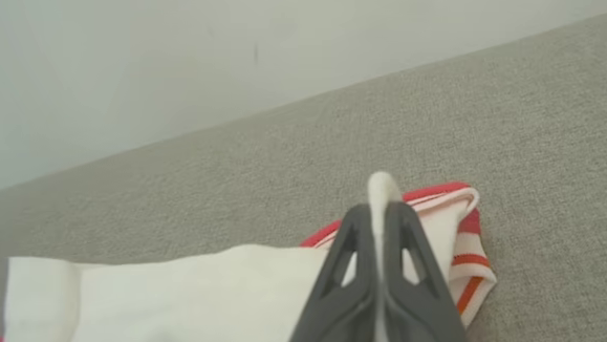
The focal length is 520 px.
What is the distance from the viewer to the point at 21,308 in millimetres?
150

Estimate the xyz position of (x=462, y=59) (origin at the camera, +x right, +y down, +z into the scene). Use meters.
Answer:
(0.115, -0.082, 0.363)

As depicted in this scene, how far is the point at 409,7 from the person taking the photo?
20.02 inches

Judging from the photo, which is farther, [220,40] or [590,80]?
[220,40]

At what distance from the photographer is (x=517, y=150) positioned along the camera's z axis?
230mm

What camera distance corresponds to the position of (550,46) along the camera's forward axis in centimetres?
32.3

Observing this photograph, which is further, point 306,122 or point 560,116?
point 306,122

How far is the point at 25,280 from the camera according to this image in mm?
155

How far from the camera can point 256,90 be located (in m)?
0.584

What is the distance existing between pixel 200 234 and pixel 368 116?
12.5 centimetres

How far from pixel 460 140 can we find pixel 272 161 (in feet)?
0.385

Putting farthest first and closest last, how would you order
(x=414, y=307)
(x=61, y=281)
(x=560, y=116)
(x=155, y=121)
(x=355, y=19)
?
(x=155, y=121) > (x=355, y=19) > (x=560, y=116) > (x=61, y=281) > (x=414, y=307)

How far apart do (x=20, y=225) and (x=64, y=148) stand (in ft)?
0.993

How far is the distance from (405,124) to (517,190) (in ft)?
0.329

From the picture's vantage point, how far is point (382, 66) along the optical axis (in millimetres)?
542

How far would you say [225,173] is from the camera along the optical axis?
332 mm

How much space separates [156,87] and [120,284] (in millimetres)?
485

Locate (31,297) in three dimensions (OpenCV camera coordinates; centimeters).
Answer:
(-7.2, 3.4, 15.0)

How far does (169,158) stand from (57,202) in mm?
83

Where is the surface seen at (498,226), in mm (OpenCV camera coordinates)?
(77, 22, 194)

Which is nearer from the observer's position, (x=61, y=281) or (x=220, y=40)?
(x=61, y=281)

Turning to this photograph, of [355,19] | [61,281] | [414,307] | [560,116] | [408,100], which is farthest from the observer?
[355,19]

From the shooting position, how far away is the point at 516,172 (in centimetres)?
21.6
